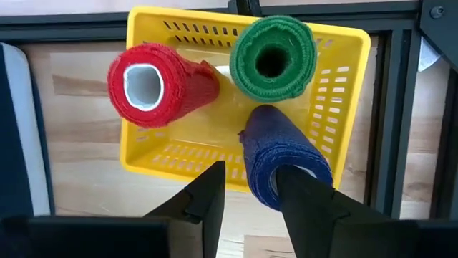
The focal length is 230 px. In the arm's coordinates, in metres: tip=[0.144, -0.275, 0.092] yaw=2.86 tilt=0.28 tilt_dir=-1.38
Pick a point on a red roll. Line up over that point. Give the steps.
Red roll: pixel (161, 82)
Going straight down, the gripper lands at: (251, 169)
Offset right in the picture ≈ -0.042 m
Offset up in the picture ≈ 0.041 m
Picture right, in the arm's axes = (cos(yaw), sin(yaw)) = (cos(2.86), sin(2.86)) = (-0.961, 0.278)
Picture up, in the arm's axes = (-sin(yaw), cos(yaw)) = (-0.278, -0.961)
Move = offset right · picture right + offset up · picture up = -0.042 · (-0.961, 0.278) + 0.041 · (-0.278, -0.961) = (0.029, -0.051) m
Target = tip + move = (0.144, -0.275) + (0.029, -0.051) = (0.173, -0.326) m
Length of the move = √(0.029² + (-0.051)²) = 0.059 m
Lined up before the move (within 0.02 m)? 0.059 ≥ 0.02, so no
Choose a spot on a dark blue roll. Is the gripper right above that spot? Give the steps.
Dark blue roll: pixel (282, 155)
Going straight down, the gripper lands at: (251, 169)
Offset right in the picture ≈ 0.013 m
Offset up in the picture ≈ 0.010 m
Picture right, in the arm's axes = (cos(yaw), sin(yaw)) = (cos(2.86), sin(2.86)) = (-0.961, 0.278)
Picture up, in the arm's axes = (-sin(yaw), cos(yaw)) = (-0.278, -0.961)
Move = offset right · picture right + offset up · picture up = 0.013 · (-0.961, 0.278) + 0.010 · (-0.278, -0.961) = (-0.015, -0.006) m
Target = tip + move = (0.144, -0.275) + (-0.015, -0.006) = (0.129, -0.281) m
Length of the move = √((-0.015)² + (-0.006)²) = 0.016 m
Lined up (within 0.02 m)? 0.016 < 0.02, so yes
